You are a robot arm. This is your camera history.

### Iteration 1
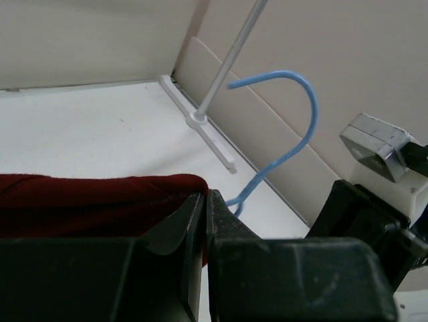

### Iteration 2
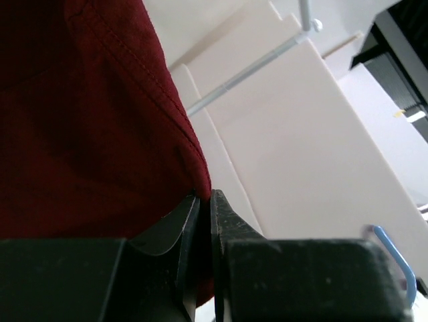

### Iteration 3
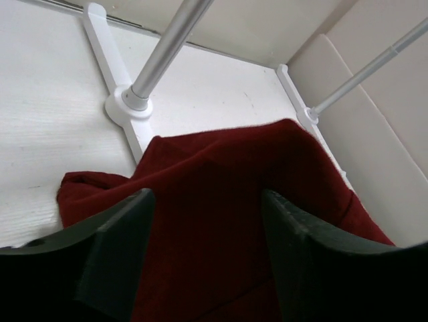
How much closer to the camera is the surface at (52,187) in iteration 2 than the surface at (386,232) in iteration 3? 55.5 centimetres
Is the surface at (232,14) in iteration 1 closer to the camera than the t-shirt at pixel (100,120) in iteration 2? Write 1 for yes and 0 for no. 0
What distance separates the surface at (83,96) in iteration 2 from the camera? 15.0 centimetres
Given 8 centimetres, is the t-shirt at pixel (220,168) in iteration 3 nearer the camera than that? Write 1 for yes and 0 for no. 0
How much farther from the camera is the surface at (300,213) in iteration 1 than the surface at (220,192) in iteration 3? 63.5 centimetres
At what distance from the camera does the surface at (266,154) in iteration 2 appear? 79.5 centimetres
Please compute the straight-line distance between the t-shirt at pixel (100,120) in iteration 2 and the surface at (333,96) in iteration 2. 71.9 centimetres
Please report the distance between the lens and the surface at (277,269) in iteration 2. 3.1 centimetres
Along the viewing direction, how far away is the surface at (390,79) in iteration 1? 57.6 centimetres
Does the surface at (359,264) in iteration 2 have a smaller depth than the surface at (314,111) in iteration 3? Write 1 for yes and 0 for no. 1
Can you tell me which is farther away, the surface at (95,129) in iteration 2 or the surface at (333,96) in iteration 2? the surface at (333,96) in iteration 2
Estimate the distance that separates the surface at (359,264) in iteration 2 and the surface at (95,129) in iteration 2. 15.2 centimetres
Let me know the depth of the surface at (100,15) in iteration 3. 39.8 centimetres
